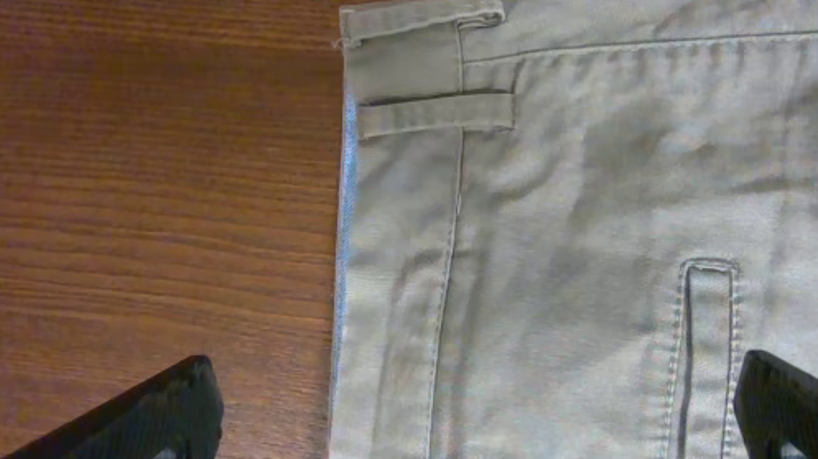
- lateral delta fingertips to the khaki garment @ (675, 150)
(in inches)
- right 2.6 in
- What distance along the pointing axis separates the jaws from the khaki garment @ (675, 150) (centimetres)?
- 9.7 cm
